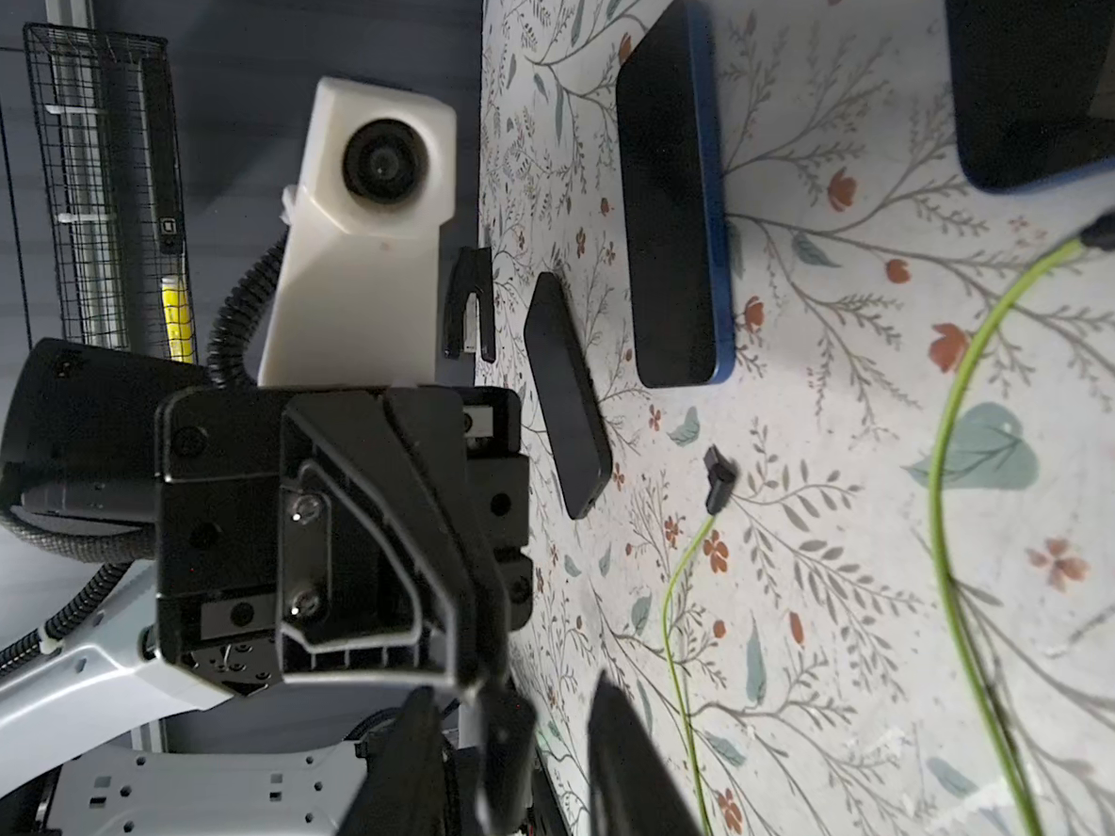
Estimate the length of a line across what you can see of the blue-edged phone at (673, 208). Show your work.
Actual size ≈ 14.6 cm
Opposite edges: (659, 17), (687, 385)
Size in pixels = √((687 − 659)² + (385 − 17)²) = 369 px
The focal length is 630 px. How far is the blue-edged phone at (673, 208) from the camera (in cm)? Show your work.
Distance from the camera = focal length × actual size ÷ size in pixels = 630 × 14.6 ÷ 369 = 24.9 cm
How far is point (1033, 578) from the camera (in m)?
0.139
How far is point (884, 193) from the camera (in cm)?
17.3
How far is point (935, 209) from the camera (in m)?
0.158
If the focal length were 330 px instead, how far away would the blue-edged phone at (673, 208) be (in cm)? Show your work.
Distance from the camera = focal length × actual size ÷ size in pixels = 330 × 14.6 ÷ 369 = 13.1 cm
